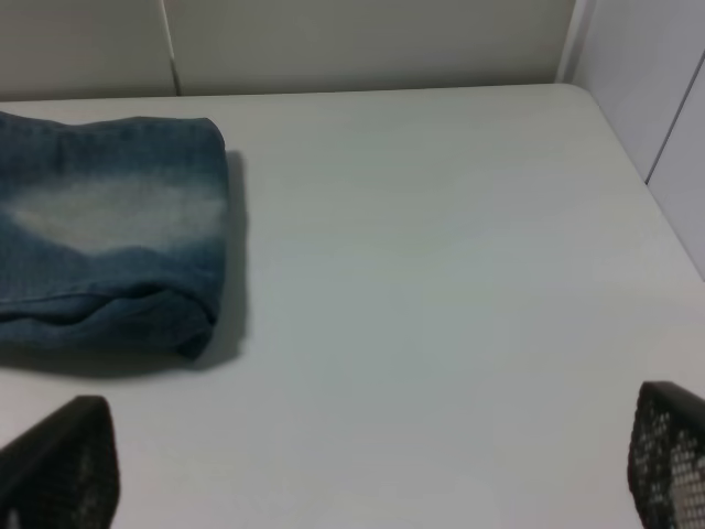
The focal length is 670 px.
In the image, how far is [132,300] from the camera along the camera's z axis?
0.42 m

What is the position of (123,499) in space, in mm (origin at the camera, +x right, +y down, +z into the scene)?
(-131, 132, 384)

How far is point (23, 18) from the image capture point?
64.7 cm

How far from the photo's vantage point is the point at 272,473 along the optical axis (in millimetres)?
398

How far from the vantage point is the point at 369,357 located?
0.46 meters

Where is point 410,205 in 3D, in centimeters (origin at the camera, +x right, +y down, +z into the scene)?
(4.7, -5.2, 57.4)

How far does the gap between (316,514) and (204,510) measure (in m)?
0.06

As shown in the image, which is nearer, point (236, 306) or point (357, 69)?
point (236, 306)

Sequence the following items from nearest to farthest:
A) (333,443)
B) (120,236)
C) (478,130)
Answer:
(333,443) → (120,236) → (478,130)

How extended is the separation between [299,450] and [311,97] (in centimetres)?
39.8

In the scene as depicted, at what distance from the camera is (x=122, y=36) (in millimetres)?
671

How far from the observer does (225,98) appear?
0.69 meters

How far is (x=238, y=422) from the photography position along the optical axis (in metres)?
0.42

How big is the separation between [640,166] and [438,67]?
0.790 feet

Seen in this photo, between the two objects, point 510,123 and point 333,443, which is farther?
point 510,123

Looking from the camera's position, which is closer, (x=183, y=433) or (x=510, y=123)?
(x=183, y=433)

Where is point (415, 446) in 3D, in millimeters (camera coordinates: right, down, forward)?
(37, 111, 413)

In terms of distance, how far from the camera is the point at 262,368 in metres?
0.45

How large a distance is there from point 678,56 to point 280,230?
1.149 ft

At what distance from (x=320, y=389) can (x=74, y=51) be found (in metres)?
0.46

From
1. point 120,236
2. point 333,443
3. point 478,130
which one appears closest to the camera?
point 333,443

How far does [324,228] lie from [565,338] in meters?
0.21

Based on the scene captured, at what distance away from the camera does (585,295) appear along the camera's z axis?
0.51 metres
